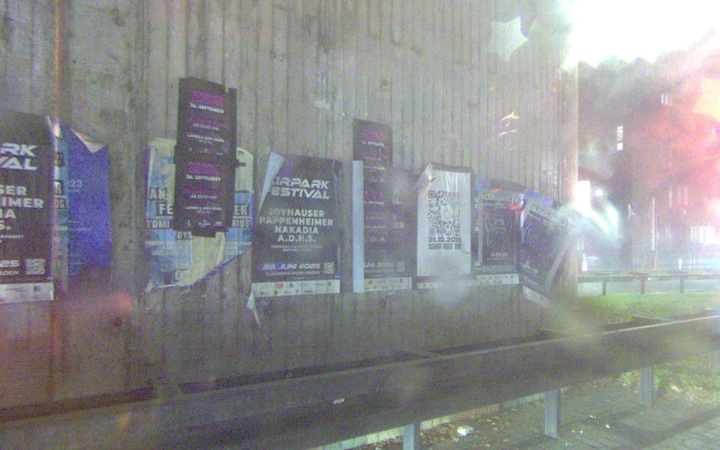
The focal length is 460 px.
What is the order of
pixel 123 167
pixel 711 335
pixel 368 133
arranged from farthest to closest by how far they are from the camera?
1. pixel 711 335
2. pixel 368 133
3. pixel 123 167

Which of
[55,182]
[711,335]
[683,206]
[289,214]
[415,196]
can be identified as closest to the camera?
[55,182]

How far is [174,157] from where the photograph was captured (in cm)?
246

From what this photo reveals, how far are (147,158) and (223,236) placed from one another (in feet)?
1.83

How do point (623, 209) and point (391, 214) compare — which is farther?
point (623, 209)

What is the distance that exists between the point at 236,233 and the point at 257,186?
30 centimetres

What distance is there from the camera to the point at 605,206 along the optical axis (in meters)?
44.7

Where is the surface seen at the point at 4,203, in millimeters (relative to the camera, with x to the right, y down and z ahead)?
(-1616, -94, 2059)

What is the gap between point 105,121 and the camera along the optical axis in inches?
91.3

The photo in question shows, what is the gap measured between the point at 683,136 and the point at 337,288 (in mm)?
57710

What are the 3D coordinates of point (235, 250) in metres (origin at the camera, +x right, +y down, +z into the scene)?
(-0.72, 0.14, 2.63)

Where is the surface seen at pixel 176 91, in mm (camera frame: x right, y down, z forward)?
(-990, -688, 2477)

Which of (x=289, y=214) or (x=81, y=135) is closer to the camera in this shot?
(x=81, y=135)

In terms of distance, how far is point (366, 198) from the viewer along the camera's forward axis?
10.3ft

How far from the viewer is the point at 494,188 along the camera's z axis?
150 inches

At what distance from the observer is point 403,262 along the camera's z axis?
10.8 feet

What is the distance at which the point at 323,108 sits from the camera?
9.81ft

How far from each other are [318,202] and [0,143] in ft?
5.34

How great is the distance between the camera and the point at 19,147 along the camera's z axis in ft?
6.90

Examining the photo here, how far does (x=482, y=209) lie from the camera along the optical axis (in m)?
3.78

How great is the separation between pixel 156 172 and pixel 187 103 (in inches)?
15.9

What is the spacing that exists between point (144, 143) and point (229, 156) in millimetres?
442

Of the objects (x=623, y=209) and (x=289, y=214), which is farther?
(x=623, y=209)
